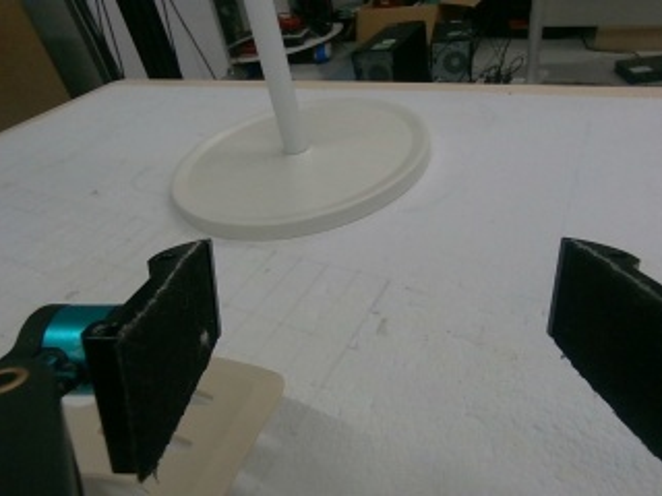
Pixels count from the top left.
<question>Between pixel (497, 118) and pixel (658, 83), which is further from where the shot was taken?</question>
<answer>Pixel (658, 83), it's more distant.</answer>
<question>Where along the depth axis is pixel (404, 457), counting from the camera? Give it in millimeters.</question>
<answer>I'd estimate 165 millimeters.</answer>
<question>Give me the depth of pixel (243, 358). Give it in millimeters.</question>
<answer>Around 217 millimeters.</answer>
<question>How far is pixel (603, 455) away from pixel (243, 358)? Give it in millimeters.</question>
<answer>Best guess: 152 millimeters.</answer>
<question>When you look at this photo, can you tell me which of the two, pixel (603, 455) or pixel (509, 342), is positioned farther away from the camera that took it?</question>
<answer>Pixel (509, 342).</answer>
